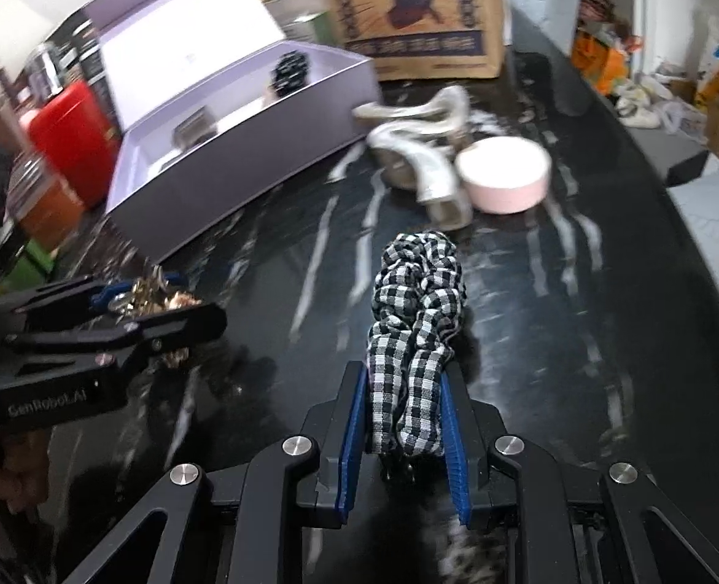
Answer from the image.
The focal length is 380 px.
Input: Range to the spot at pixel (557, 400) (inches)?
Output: 5.0 in
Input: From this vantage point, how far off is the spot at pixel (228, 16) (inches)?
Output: 14.7 in
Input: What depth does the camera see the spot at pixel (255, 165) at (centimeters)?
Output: 25.4 cm
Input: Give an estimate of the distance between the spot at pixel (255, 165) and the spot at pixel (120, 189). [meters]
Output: 0.125 m
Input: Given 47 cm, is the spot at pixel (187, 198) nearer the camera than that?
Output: yes
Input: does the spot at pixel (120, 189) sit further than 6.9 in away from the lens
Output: yes
